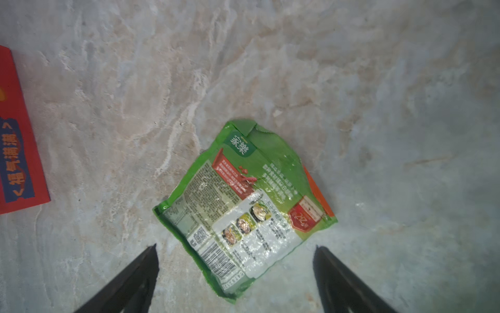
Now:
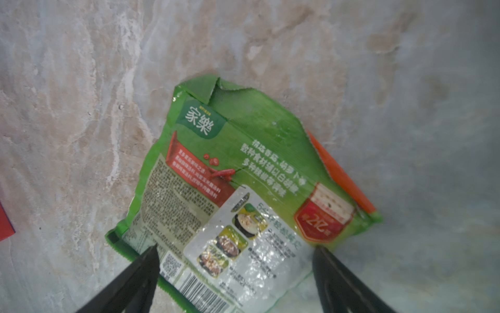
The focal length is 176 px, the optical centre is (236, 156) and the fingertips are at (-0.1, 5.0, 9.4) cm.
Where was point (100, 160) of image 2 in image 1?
[154, 156]
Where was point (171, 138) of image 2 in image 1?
[218, 152]
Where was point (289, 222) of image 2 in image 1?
[285, 216]
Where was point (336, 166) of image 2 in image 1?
[315, 186]
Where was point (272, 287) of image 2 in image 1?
[267, 257]
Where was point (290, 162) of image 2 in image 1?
[290, 179]
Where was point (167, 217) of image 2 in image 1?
[204, 201]
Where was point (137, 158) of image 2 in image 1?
[185, 159]
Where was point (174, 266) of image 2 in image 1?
[203, 236]
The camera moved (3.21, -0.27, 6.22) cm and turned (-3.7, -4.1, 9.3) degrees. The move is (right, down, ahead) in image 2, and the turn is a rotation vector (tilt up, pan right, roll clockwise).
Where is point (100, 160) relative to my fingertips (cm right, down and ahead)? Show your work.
In image 1: (154, 156)
Lens distortion: small
Corrected for the turn = (154, 156) rotated by (3.7, 4.1, -9.3) degrees = (169, 157)
Disparity in x = 169 − 100 = 69 px
Pixels from centre = 169 − 236 = -67 px
Depth = (focal length × move right − pixels from centre × move ahead) / disparity = (176 × 3.21 − (-67) × 6.22) / 69 = (564.96 − (-416.74)) / 69 = 981.7 / 69 = 14.2 cm
Right of the camera = (x − centre x) × depth / focal length = (100 − 236) × 14.2 / 176 = -11.0 cm
Down from the camera = (y − centre y) × depth / focal length = (160 − 156) × 14.2 / 176 = 0.3 cm
From the fingertips = (right, down, depth) − fingertips = (-11.0, 0.3, 14.2) − (-0.1, 5.0, 9.4) = (-10.9, -4.7, 4.8) cm
Between the fingers? no
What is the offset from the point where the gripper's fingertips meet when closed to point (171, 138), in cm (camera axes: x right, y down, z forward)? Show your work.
In image 1: (218, 152)
Lens distortion: small
Corrected for the turn = (218, 152) rotated by (3.7, 4.1, -9.3) degrees = (229, 143)
Disparity in x = 229 − 171 = 58 px
Pixels from centre = 229 − 236 = -7 px
Depth = (focal length × move right − pixels from centre × move ahead) / disparity = (176 × 3.21 − (-7) × 6.22) / 58 = (564.96 − (-43.54)) / 58 = 608.5 / 58 = 10.5 cm
Right of the camera = (x − centre x) × depth / focal length = (171 − 236) × 10.5 / 176 = -3.9 cm
Down from the camera = (y − centre y) × depth / focal length = (138 − 156) × 10.5 / 176 = -1.1 cm
From the fingertips = (right, down, depth) − fingertips = (-3.9, -1.1, 10.5) − (-0.1, 5.0, 9.4) = (-3.8, -6.1, 1.1) cm
Between the fingers? no
